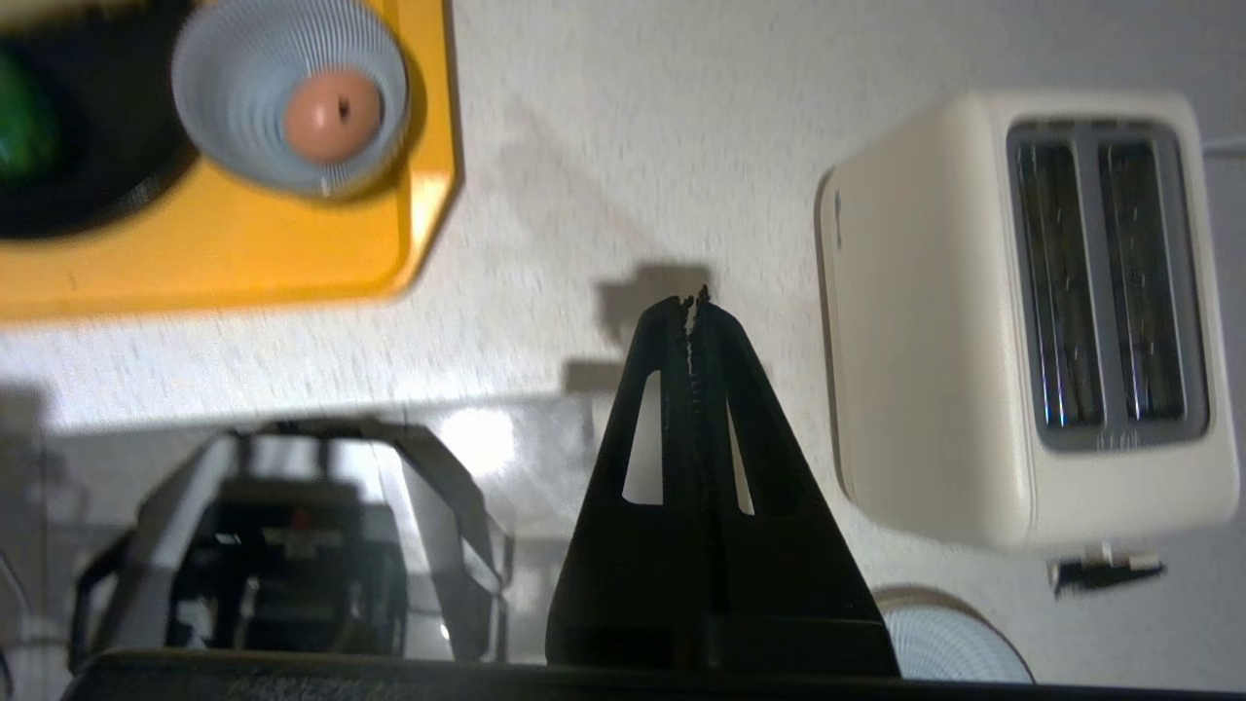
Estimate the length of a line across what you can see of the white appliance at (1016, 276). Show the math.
Actual span ≈ 20.1 cm
Endpoints: (995, 93), (1048, 550)
Apparent span = √((1048 − 995)² + (550 − 93)²) = 460 px
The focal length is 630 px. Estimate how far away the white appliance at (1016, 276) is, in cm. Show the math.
Depth = focal length × actual span ÷ apparent span = 630 × 20.1 ÷ 460 = 27.5 cm
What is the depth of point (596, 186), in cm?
39.9
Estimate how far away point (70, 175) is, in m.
0.341
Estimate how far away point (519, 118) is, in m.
0.394
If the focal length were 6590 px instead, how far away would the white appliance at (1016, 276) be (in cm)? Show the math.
Depth = focal length × actual span ÷ apparent span = 6590 × 20.1 ÷ 460 = 288.0 cm
